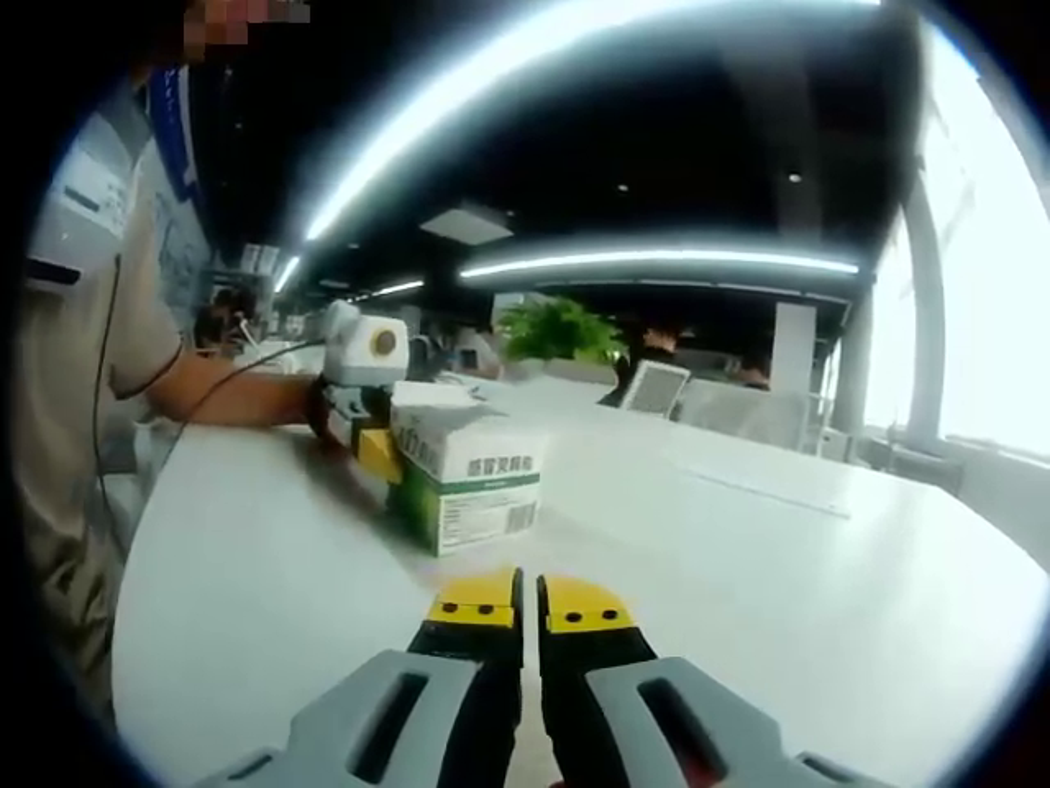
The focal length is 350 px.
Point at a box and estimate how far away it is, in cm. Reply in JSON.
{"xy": [468, 491], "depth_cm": 18.8}
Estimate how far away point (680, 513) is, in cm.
30.2
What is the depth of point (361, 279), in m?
4.521
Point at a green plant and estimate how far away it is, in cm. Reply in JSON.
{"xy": [548, 329], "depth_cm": 89.2}
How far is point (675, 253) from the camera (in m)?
3.425
